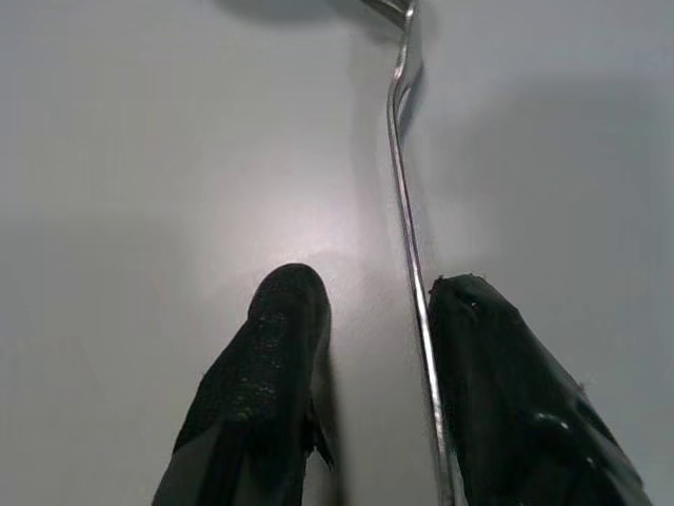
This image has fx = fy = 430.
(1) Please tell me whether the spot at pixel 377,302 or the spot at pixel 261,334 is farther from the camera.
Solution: the spot at pixel 377,302
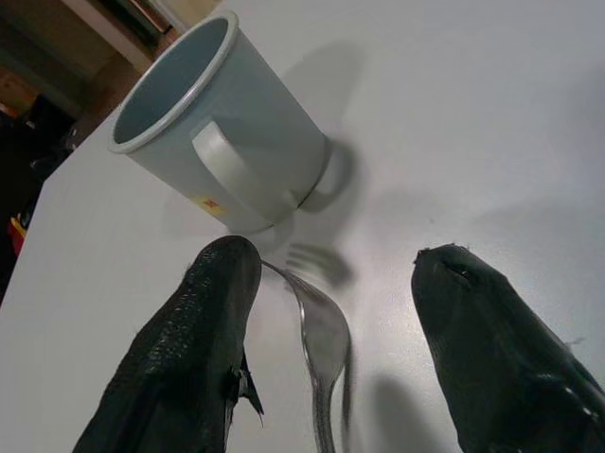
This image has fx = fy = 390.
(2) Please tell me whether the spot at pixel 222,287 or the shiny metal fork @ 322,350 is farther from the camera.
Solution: the shiny metal fork @ 322,350
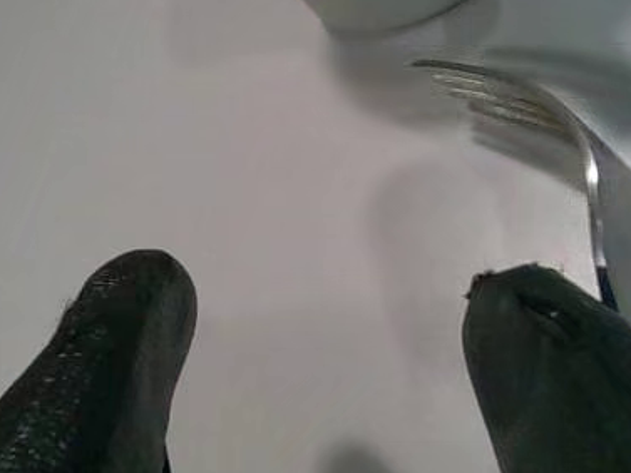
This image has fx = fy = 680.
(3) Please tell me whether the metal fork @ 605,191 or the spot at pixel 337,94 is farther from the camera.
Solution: the spot at pixel 337,94
